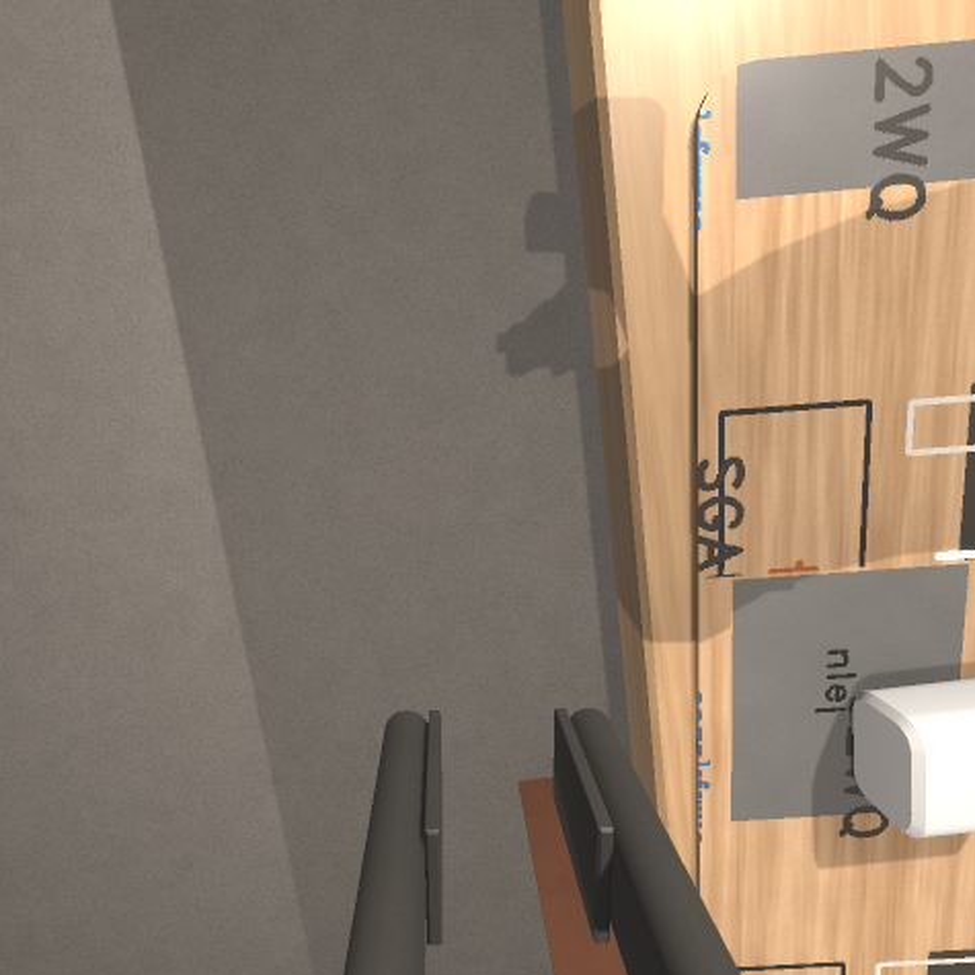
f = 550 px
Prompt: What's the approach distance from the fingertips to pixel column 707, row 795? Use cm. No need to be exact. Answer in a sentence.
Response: The fingertips would come level with pixel column 707, row 795 after a forward move of 4 cm.

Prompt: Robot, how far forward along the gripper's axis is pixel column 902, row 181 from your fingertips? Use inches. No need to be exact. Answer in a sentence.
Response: The forward distance from the fingertips along the gripper's axis to pixel column 902, row 181 is 2 in.

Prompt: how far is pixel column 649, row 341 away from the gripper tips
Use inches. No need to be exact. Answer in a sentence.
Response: The gap between the jaw tips and pixel column 649, row 341 is about 4 in.

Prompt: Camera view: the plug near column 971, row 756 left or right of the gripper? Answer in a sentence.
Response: Aligning the TCP with the plug near column 971, row 756 requires a shift to the right.

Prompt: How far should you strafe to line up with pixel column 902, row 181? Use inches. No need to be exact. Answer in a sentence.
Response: The side offset from the fingertips to pixel column 902, row 181 works out to 4 in right.

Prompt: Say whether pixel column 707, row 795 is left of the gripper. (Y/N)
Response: N.

